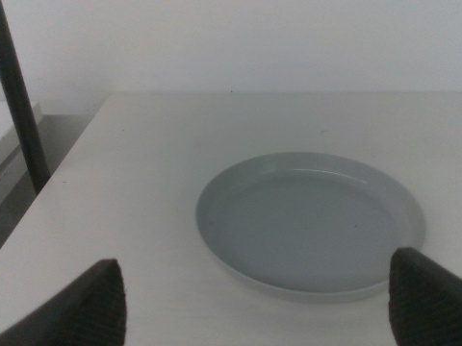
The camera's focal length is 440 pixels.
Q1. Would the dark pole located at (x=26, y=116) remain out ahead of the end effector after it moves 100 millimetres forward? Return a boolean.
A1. true

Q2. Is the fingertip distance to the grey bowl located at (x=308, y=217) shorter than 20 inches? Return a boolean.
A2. true

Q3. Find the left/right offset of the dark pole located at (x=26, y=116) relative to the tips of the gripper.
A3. left 0.207 metres

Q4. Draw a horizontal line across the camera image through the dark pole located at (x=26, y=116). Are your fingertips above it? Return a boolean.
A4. false

